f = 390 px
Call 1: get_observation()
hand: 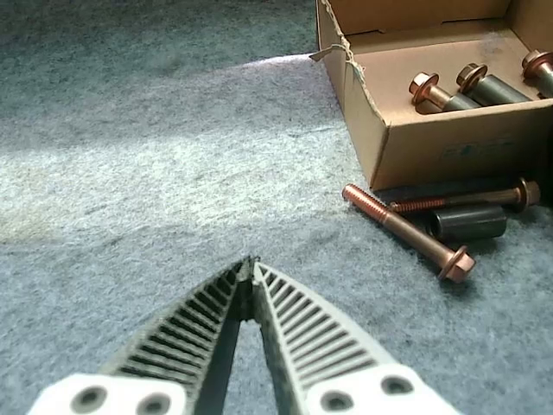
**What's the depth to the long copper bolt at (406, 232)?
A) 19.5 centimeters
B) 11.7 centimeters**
A)

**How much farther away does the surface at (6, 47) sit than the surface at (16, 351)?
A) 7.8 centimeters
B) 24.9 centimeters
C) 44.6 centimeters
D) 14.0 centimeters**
D)

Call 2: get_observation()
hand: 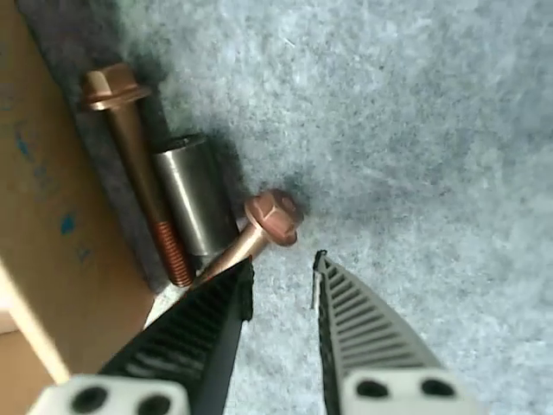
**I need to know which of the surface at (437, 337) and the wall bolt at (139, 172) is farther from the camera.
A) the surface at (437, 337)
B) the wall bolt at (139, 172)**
A)

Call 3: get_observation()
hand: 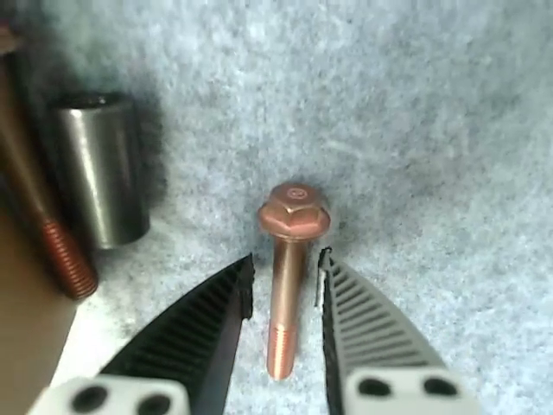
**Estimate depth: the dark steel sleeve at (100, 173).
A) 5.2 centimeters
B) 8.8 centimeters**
B)

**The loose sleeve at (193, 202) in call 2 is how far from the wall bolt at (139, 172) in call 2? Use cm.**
1.9 centimeters

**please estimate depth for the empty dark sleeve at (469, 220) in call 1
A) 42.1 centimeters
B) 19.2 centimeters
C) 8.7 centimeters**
B)

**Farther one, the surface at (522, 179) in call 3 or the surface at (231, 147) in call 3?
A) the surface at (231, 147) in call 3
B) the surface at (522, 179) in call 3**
B)

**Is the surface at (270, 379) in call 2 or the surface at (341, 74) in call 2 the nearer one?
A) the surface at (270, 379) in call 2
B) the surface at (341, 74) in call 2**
B)

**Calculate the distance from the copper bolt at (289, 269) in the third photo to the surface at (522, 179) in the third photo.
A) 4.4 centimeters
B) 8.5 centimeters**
B)

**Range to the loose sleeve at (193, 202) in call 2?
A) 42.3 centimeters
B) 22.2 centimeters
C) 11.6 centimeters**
C)

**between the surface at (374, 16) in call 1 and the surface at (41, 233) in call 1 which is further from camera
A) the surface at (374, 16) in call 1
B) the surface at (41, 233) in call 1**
A)

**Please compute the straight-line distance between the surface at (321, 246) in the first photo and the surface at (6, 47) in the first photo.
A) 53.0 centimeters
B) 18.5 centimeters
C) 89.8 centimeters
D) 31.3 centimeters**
D)

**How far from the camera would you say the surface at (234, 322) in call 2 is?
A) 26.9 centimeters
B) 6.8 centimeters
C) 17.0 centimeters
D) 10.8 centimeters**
D)

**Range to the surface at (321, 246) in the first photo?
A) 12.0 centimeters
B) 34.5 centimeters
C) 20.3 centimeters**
C)

